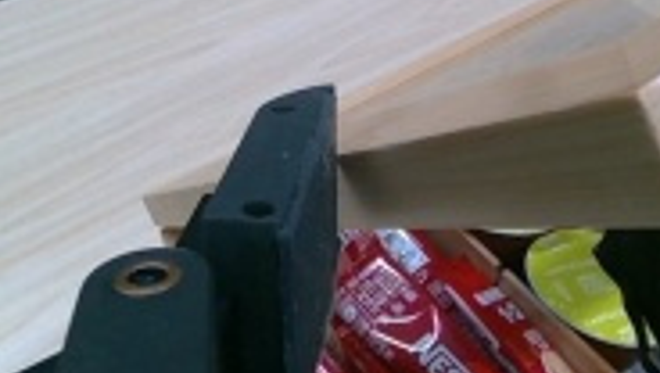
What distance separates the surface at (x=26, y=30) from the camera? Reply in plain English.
The surface at (x=26, y=30) is at a depth of 46 cm.
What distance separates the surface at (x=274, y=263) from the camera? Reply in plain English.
The surface at (x=274, y=263) is at a depth of 8 cm.
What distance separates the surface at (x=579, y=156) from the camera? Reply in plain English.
The surface at (x=579, y=156) is at a depth of 7 cm.
